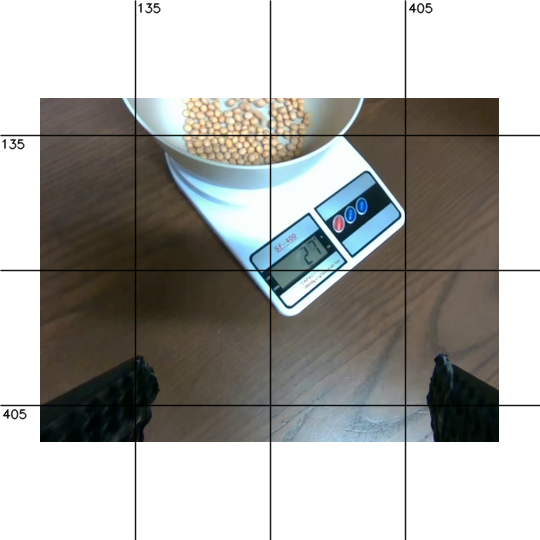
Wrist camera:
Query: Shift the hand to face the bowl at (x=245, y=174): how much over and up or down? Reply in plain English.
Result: Along its own axes, the gripper should go toward the bowl at (x=245, y=174) by 1.3 inches left and 1.5 inches up.
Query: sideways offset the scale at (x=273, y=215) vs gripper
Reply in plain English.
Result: The lateral shift required before the jaws line up with the scale at (x=273, y=215) is 0.7 inches left.
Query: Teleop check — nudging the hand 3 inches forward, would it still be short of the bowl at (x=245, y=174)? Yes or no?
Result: Yes
